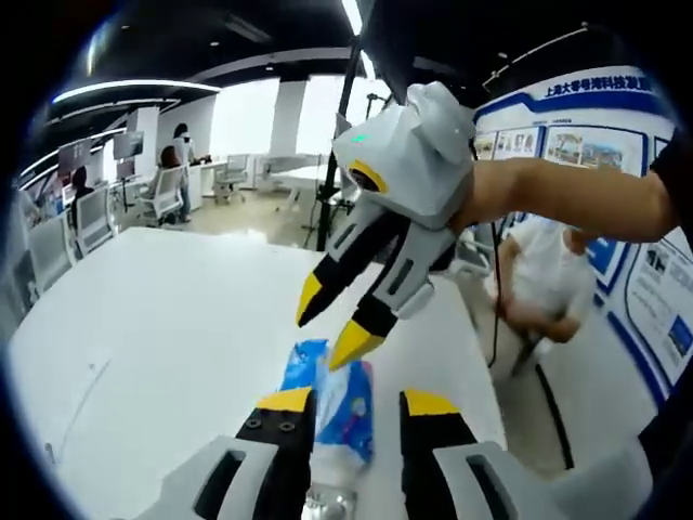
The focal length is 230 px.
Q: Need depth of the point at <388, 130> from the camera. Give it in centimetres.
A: About 9.9 centimetres
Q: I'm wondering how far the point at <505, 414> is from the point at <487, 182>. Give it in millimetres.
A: About 1430 millimetres
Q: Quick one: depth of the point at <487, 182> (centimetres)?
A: About 14.6 centimetres
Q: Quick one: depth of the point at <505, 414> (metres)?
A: About 0.996 metres
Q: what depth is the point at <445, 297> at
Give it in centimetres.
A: About 47.3 centimetres
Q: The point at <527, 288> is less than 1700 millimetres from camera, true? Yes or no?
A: Yes
